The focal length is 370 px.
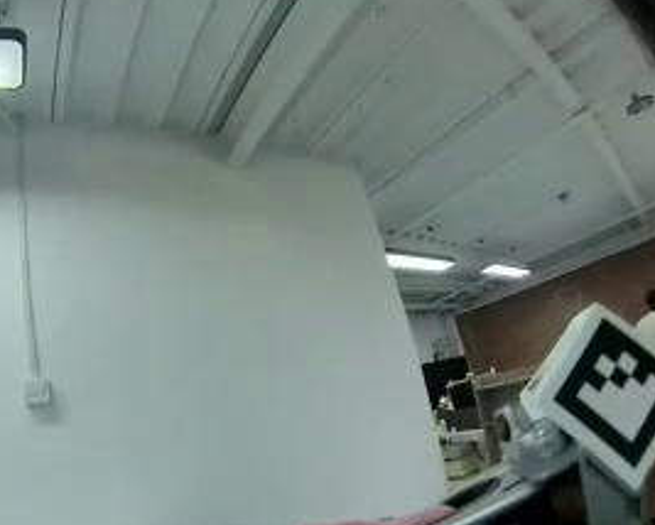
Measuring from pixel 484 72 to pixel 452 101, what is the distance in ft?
0.875

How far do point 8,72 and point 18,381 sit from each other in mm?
1033

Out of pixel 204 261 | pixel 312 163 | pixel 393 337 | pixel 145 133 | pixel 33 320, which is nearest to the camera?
pixel 33 320

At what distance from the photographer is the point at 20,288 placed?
3.511 ft

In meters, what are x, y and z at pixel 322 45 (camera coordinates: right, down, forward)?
(0.013, -0.903, 1.551)

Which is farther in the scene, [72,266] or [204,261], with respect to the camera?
[204,261]

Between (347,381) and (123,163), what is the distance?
59.92 inches

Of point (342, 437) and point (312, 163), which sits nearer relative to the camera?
point (342, 437)

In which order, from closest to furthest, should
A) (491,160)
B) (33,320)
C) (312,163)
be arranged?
(33,320)
(312,163)
(491,160)

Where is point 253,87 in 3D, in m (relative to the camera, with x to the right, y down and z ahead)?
(-0.331, -0.898, 1.872)

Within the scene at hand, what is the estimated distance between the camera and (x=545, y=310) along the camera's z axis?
540.2 centimetres

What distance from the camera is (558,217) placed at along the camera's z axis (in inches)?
176.33

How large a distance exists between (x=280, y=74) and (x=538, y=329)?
17.128 ft

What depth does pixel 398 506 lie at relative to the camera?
5.462 ft

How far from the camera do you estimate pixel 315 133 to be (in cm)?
236.6

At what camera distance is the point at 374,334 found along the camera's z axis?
2.086 metres

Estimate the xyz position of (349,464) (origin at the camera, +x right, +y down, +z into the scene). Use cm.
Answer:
(14.2, 93.7, 159.4)

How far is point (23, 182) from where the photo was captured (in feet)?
4.153

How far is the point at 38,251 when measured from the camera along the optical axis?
46.30 inches

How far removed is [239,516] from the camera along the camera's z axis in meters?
1.159

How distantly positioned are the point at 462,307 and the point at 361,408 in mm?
4863

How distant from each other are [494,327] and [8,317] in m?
6.163

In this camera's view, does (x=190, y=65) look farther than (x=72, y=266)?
Yes
